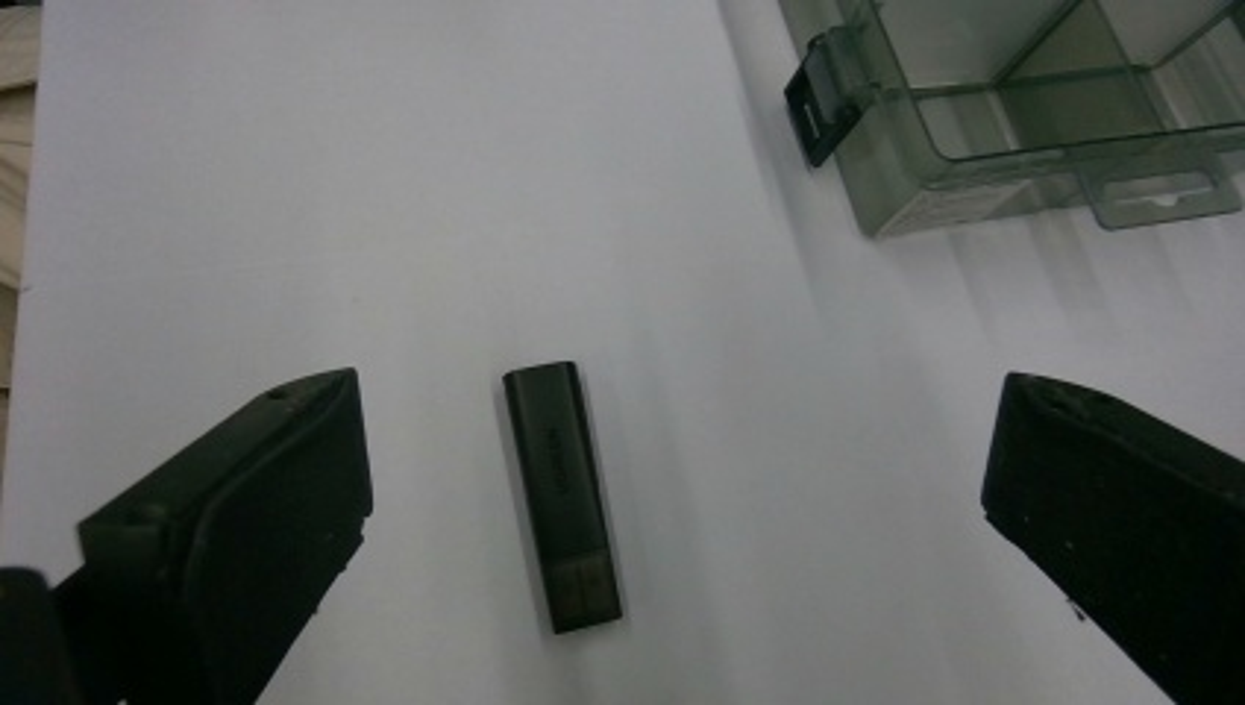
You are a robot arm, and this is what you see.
The length of the stick @ (559, 492) is about 0.061 m.
The stick @ (559, 492) is roughly 0.016 m across.
